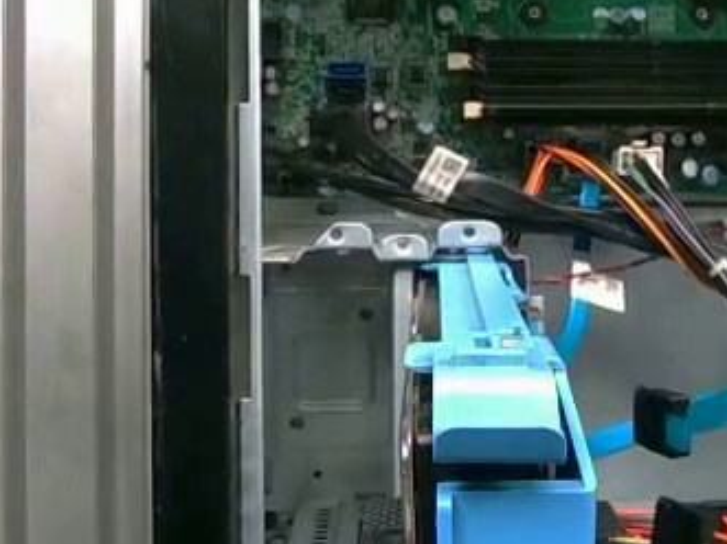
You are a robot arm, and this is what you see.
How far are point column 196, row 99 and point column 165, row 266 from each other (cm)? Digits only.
4.2
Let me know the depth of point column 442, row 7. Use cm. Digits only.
36.9
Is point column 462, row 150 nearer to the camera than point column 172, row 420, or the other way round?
point column 172, row 420
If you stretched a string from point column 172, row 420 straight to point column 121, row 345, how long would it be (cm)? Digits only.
18.7
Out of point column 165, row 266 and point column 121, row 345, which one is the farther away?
point column 121, row 345
